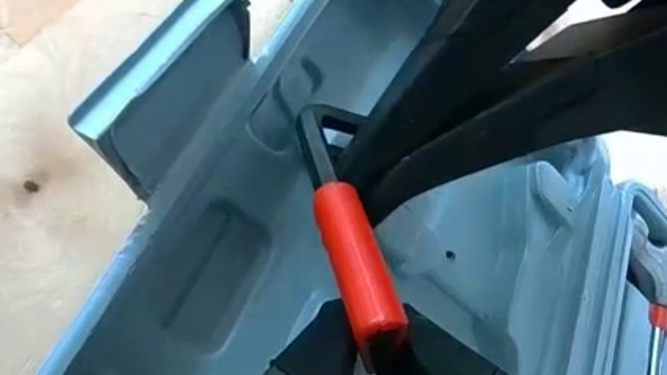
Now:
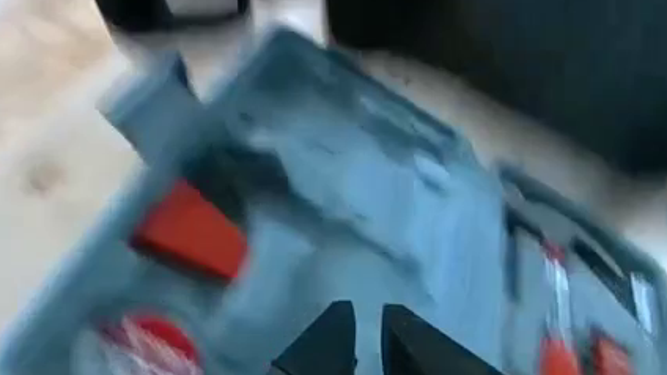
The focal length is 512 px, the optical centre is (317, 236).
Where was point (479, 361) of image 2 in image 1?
on the gripper
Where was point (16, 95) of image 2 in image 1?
out of view
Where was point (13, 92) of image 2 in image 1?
out of view
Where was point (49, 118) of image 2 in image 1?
[56, 53]
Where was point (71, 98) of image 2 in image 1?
[94, 15]
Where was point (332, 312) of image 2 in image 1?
on the gripper
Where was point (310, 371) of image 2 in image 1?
on the gripper
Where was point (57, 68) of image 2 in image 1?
out of view
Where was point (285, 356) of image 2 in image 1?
on the gripper
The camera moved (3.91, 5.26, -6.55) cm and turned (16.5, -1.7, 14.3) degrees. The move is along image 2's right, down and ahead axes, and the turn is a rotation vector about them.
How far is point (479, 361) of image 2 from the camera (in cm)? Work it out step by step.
Match in image 1: it moves with the camera, so can't triangulate
Depth by eye ≈ 7.7 cm
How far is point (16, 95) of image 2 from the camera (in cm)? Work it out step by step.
Match in image 1: out of view, so can't triangulate
Depth by eye ≈ 19.1 cm
